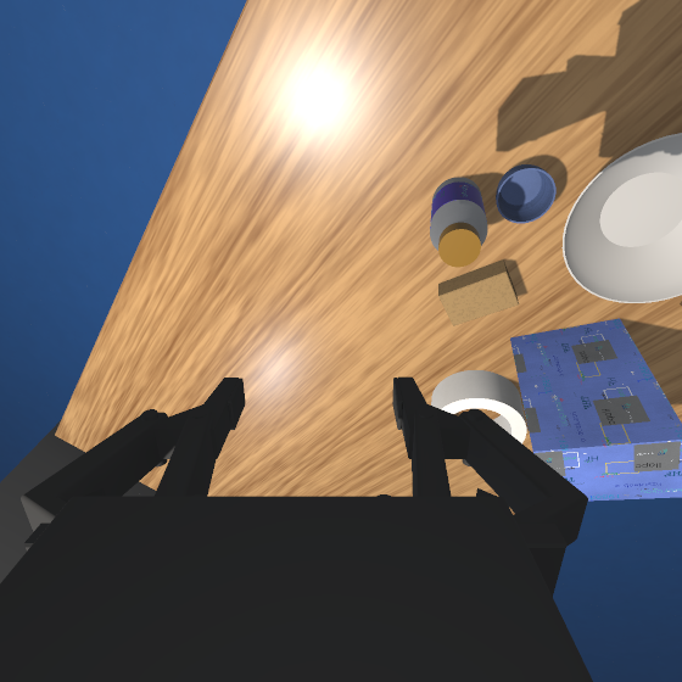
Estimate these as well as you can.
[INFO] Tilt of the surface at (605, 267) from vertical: 48 degrees
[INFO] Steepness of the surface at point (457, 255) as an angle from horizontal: 0 degrees
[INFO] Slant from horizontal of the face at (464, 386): 90 degrees
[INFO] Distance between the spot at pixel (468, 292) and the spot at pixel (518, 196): 9.6 centimetres
